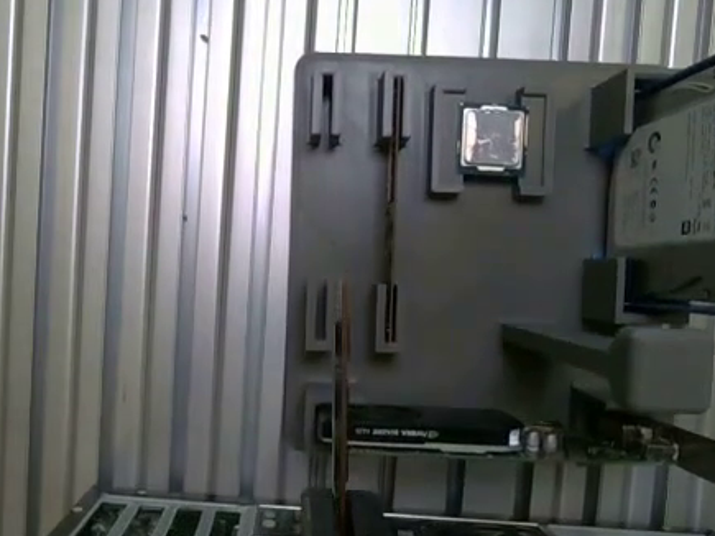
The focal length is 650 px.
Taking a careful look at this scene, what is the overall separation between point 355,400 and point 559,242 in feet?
0.46

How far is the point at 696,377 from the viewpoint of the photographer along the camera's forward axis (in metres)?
0.23

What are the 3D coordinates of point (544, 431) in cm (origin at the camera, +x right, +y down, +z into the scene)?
(8.6, 7.6, 30.4)

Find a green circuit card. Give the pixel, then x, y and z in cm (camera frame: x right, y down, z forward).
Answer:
(490, 434), at (5.8, 7.3, 28.7)

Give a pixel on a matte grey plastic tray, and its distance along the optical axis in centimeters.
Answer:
(457, 272), 35.8 centimeters

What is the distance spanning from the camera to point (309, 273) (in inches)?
13.80

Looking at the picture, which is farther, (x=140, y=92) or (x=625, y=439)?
(x=140, y=92)

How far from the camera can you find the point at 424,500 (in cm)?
36.4

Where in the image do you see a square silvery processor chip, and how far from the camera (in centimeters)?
(490, 138), 34.8 centimeters

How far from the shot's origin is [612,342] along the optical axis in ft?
0.80

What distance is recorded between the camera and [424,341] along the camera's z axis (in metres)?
0.36

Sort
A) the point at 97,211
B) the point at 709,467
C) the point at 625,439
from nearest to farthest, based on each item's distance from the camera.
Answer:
the point at 709,467 → the point at 625,439 → the point at 97,211

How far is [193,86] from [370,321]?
159 mm

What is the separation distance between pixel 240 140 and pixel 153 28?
0.249 feet

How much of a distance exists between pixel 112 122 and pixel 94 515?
206mm

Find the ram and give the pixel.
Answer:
[342,385]

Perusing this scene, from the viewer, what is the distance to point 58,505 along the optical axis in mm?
338

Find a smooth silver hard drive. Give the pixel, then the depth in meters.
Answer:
(704, 180), 0.288 meters

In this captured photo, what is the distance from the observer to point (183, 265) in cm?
34.8

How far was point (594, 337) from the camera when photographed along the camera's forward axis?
275mm

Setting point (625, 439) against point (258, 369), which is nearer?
point (625, 439)

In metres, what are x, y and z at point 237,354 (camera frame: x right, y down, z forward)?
(-0.066, 0.047, 0.350)
